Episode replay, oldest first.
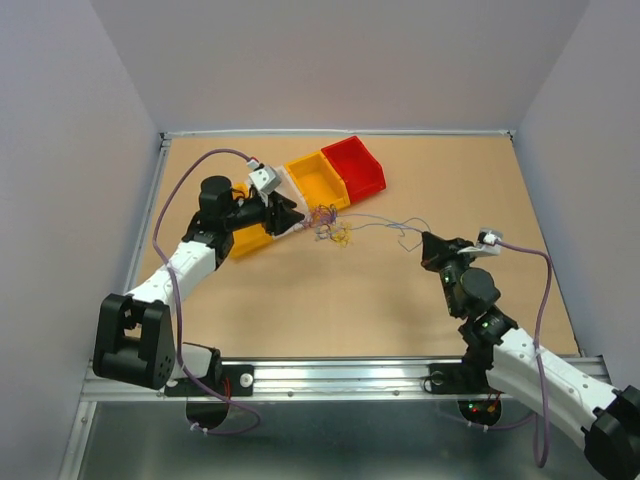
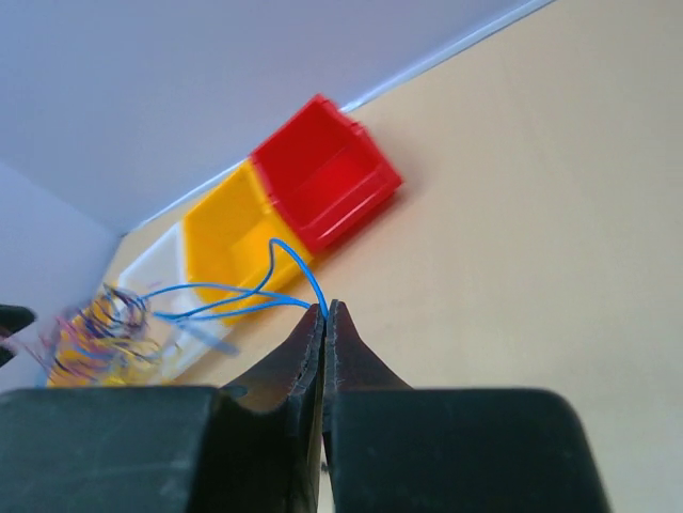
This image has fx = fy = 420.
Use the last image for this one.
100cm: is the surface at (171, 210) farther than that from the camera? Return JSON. {"result": false}
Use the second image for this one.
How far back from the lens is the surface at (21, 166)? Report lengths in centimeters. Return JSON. {"result_cm": 79}
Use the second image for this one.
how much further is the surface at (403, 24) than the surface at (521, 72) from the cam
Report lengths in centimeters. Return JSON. {"result_cm": 10}
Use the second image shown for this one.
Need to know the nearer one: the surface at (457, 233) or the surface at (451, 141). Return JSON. {"result": "surface at (457, 233)"}
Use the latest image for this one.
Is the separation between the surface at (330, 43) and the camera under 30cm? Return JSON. {"result": false}
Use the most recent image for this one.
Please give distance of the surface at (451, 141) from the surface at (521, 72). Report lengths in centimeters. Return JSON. {"result_cm": 10}
